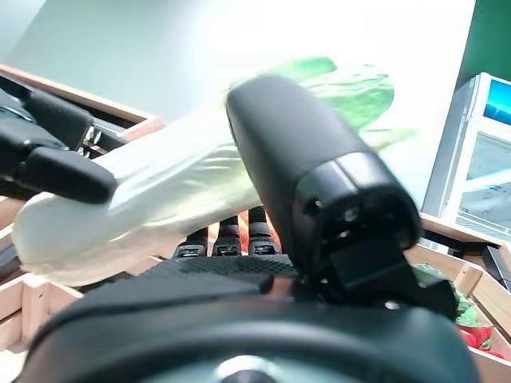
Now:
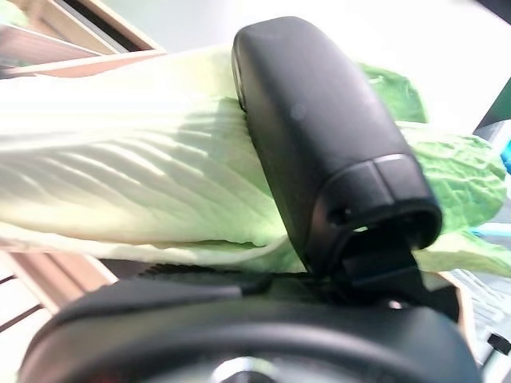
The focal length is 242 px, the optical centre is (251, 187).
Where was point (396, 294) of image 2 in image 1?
on the gripper
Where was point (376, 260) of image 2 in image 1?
on the gripper
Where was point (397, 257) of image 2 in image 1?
on the gripper
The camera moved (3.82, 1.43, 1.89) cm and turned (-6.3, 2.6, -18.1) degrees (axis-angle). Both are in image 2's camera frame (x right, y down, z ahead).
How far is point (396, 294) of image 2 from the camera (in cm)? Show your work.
Match in image 1: it moves with the camera, so can't triangulate
Estimated depth ~ 5.4 cm
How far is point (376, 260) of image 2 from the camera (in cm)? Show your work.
Match in image 1: it moves with the camera, so can't triangulate
Estimated depth ~ 5.6 cm
